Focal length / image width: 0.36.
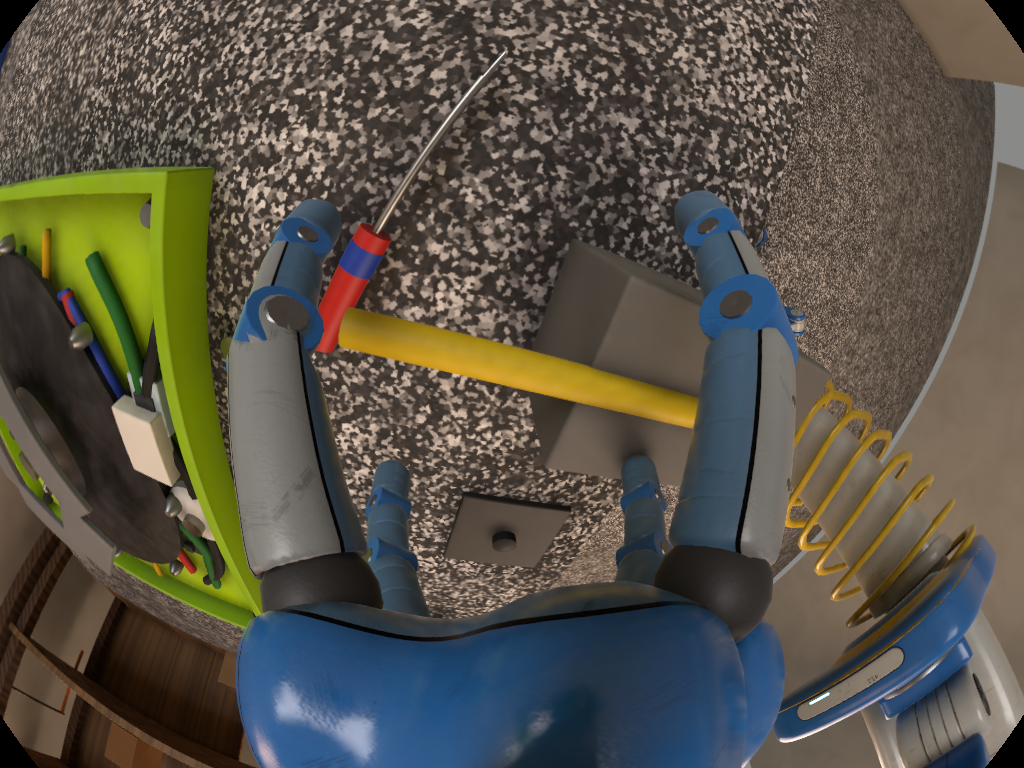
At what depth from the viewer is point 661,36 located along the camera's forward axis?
145 millimetres

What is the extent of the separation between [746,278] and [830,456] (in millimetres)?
682

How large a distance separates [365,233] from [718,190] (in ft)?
0.759

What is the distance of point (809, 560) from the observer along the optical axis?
2.120 m

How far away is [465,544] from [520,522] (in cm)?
6.5

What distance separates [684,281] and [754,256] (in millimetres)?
188

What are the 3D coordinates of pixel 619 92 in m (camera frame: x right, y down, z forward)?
(0.066, -0.178, 0.168)

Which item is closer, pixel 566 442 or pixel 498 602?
pixel 566 442

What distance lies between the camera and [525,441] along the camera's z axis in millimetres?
295

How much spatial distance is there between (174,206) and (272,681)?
25.2 cm

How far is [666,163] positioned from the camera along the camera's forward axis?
193 millimetres

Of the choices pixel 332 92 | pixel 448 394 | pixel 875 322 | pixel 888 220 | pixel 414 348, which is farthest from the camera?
pixel 875 322

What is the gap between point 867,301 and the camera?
1038 millimetres

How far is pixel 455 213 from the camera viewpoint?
20.3 cm

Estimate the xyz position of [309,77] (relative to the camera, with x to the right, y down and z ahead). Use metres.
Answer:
(-0.124, -0.188, 0.145)

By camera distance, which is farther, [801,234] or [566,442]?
[801,234]

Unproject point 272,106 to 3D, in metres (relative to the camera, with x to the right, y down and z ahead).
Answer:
(-0.152, -0.176, 0.150)

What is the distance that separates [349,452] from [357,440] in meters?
0.017

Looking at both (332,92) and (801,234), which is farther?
(801,234)

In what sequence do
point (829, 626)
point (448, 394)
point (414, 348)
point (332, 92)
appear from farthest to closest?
1. point (829, 626)
2. point (448, 394)
3. point (332, 92)
4. point (414, 348)

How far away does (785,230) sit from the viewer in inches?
35.18

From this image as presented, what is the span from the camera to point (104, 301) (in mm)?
157

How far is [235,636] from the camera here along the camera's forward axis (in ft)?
1.861
